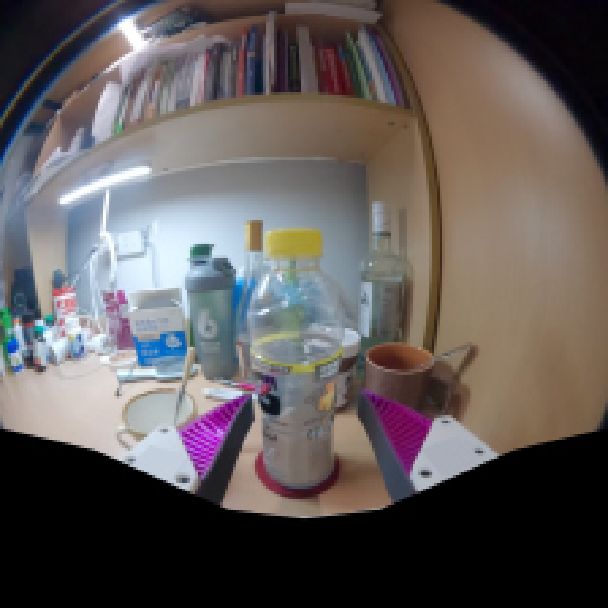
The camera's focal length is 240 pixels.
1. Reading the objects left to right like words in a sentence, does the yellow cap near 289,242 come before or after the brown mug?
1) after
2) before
2
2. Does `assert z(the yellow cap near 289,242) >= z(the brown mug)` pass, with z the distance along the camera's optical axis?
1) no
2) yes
1
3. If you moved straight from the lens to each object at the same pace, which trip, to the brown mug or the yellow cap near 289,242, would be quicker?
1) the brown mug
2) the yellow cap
2
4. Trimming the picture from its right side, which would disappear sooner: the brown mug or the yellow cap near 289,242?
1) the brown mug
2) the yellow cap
1
